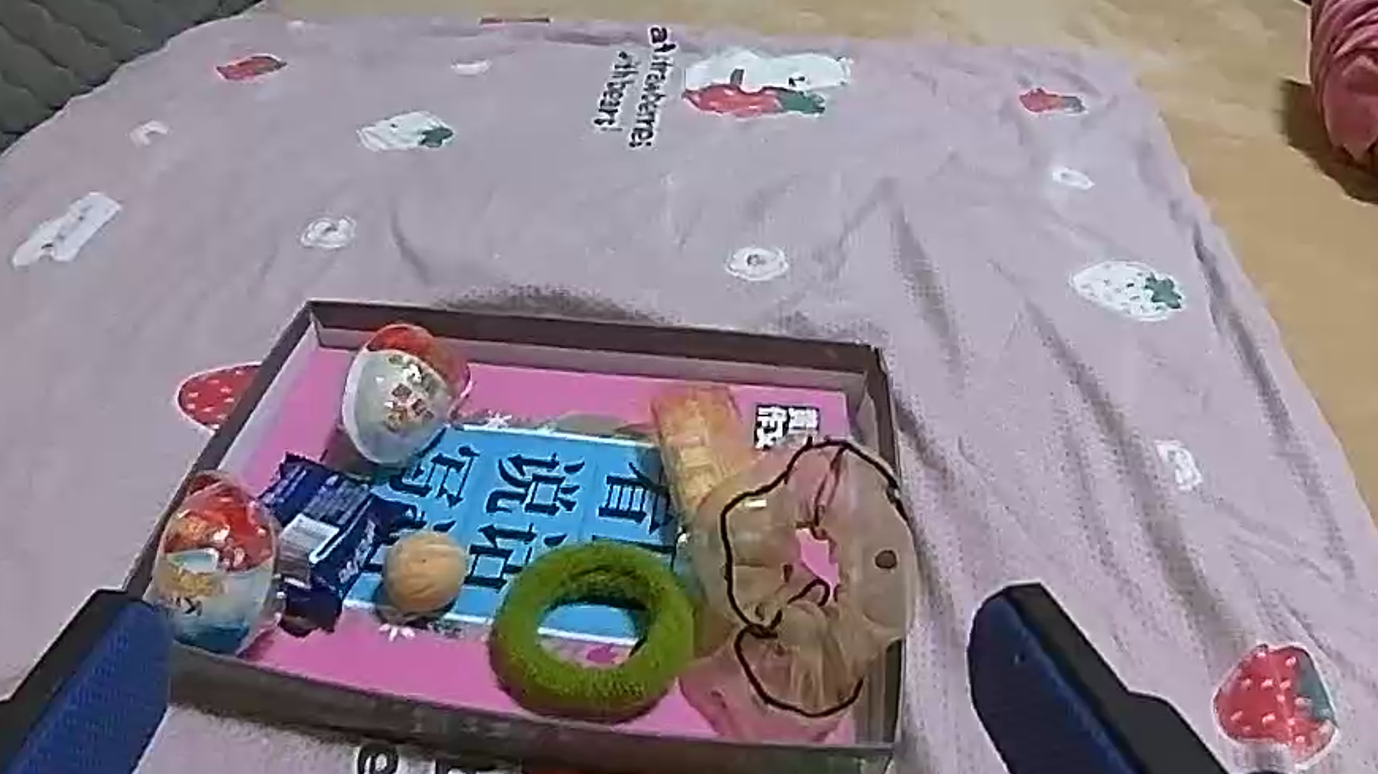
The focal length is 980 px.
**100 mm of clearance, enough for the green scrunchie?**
Yes

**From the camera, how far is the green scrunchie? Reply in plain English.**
Around 384 mm.

